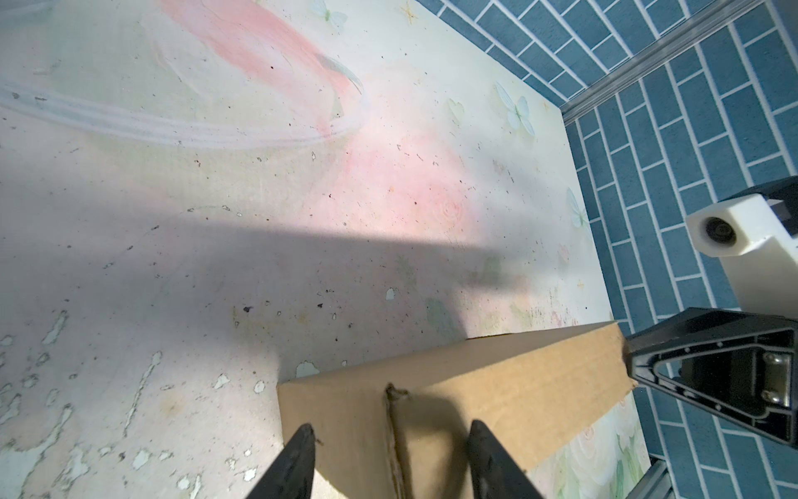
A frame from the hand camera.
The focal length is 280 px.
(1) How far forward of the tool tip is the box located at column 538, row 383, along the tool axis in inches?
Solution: 1in
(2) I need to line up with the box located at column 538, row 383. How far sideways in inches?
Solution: 3in right
